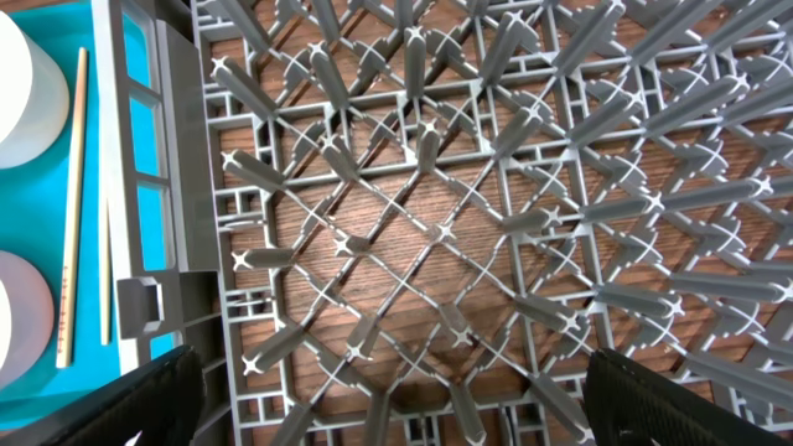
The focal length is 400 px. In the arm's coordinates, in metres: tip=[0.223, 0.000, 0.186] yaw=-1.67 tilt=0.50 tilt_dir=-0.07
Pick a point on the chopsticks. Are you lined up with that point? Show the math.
Chopsticks: pixel (73, 211)
Going straight down, the gripper lands at: (398, 289)
Offset right in the image ≈ -0.242 m
Offset up in the image ≈ 0.055 m
Image right, in the arm's axes = (cos(yaw), sin(yaw)) = (cos(-1.67), sin(-1.67)) = (-0.099, -0.995)
Image up, in the arm's axes = (-sin(yaw), cos(yaw)) = (0.995, -0.099)
Move = offset right × image right + offset up × image up = -0.242 × (-0.099, -0.995) + 0.055 × (0.995, -0.099) = (0.079, 0.235) m
New position = tip + move = (0.223, 0.000) + (0.079, 0.235) = (0.302, 0.235) m
Distance to move = √(0.079² + 0.235²) = 0.248 m
Lined up (within 0.02 m)? 0.248 ≥ 0.02, so no
